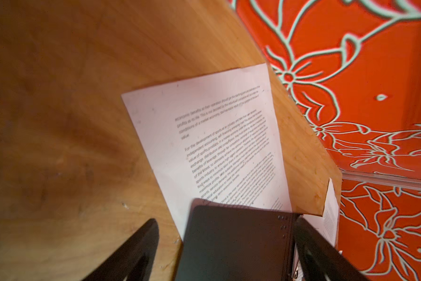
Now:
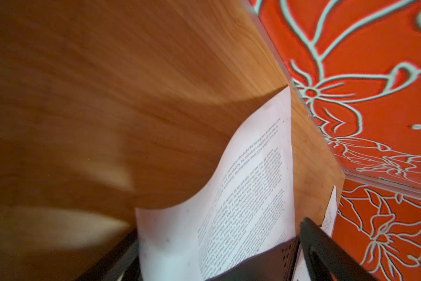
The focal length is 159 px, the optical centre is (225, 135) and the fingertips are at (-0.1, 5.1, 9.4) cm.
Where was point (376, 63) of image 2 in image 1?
[328, 38]
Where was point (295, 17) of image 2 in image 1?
[261, 7]
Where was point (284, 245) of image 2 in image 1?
[281, 213]
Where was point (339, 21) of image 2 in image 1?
[292, 5]
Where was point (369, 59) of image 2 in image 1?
[322, 35]
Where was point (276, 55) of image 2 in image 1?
[255, 43]
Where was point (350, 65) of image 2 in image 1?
[310, 43]
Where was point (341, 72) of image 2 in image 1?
[306, 51]
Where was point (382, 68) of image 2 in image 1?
[334, 42]
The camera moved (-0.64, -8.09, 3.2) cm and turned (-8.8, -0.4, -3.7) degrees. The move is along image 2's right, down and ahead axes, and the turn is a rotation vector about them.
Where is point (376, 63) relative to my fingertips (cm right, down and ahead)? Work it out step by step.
Match in image 1: (328, 38)
Lens distortion: small, but non-square pixels can throw off triangulation
Depth by eye ≈ 17.3 cm
Right of the camera ≈ 16.5 cm
Down from the camera ≈ -7.4 cm
Offset = (right, down, depth) − fingertips = (16.5, -7.4, 17.3) − (-0.1, 5.1, 9.4) = (16.6, -12.5, 7.9) cm
Between the fingers? no
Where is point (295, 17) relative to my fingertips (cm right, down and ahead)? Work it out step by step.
Match in image 1: (261, 7)
Lens distortion: small, but non-square pixels can throw off triangulation
Depth by eye ≈ 15.5 cm
Right of the camera ≈ 6.8 cm
Down from the camera ≈ -10.8 cm
Offset = (right, down, depth) − fingertips = (6.8, -10.8, 15.5) − (-0.1, 5.1, 9.4) = (6.9, -15.9, 6.1) cm
Between the fingers? no
